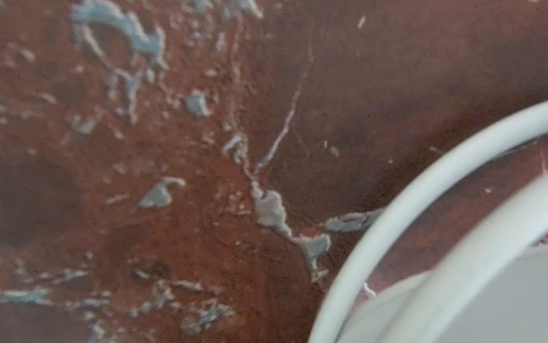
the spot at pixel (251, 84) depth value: 8.4 cm.
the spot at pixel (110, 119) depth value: 8.2 cm.
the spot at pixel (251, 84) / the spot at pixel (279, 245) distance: 3.5 cm.
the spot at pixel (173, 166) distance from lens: 8.5 cm.
